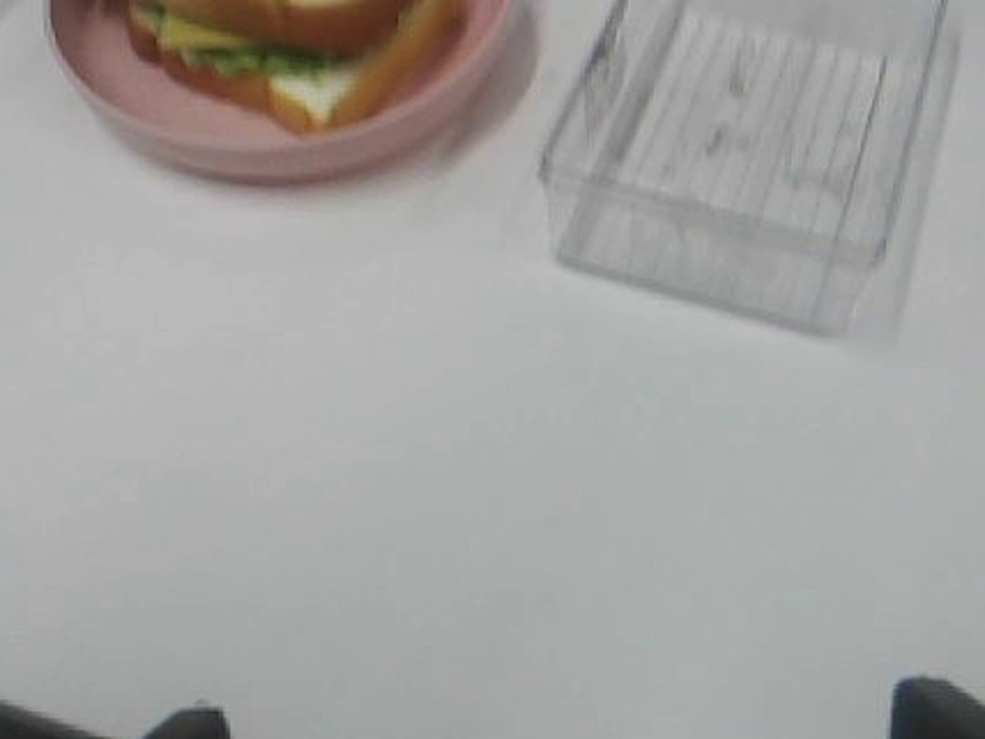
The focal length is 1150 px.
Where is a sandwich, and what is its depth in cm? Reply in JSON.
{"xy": [309, 44], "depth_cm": 47.2}
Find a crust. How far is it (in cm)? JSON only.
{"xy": [350, 26], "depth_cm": 46.9}
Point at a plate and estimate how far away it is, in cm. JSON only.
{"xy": [199, 134], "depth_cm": 49.0}
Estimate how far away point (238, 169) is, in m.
0.47
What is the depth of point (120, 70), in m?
0.51
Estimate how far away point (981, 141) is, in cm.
50.8
